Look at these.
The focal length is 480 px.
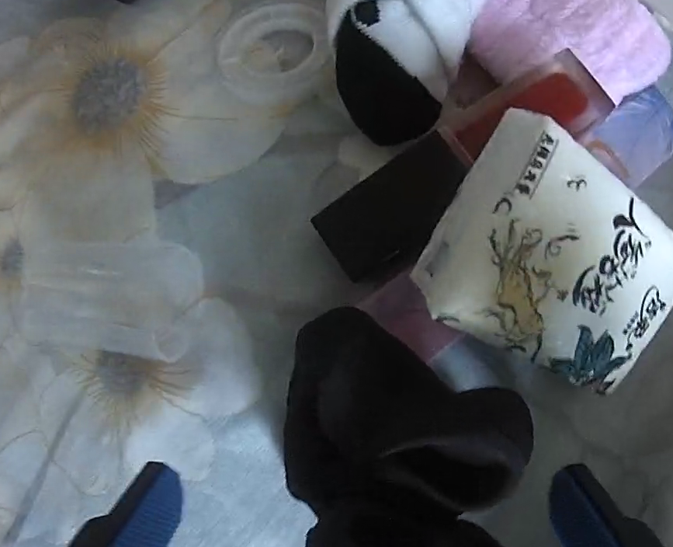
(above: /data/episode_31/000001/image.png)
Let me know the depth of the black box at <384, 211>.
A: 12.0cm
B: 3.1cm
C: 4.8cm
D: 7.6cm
A
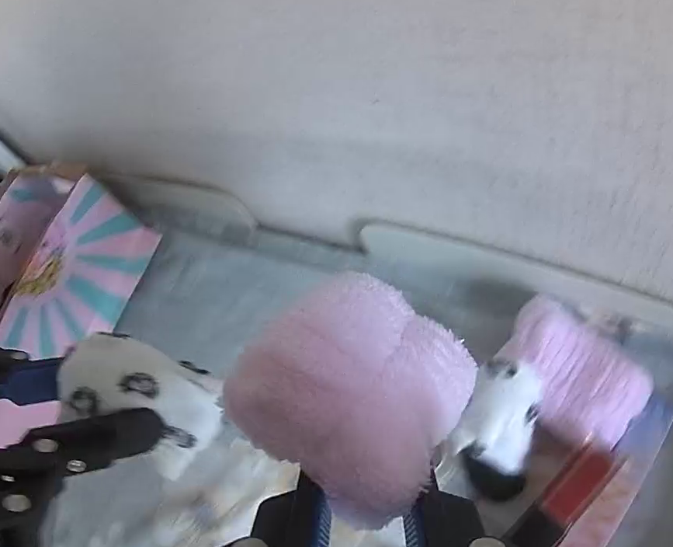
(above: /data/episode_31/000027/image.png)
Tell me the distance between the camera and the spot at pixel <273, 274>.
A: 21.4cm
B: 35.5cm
B
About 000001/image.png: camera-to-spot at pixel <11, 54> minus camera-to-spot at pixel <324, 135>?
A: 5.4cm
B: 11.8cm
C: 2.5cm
C
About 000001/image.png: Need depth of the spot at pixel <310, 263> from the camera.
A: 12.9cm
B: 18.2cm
A
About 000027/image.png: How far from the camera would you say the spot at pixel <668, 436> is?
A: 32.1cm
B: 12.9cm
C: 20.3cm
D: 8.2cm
C
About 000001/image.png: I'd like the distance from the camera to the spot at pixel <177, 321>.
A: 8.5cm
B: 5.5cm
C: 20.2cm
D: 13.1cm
D
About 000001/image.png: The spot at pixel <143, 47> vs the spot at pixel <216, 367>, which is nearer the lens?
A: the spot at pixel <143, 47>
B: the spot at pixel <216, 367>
B
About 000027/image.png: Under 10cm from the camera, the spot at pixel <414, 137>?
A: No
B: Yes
A
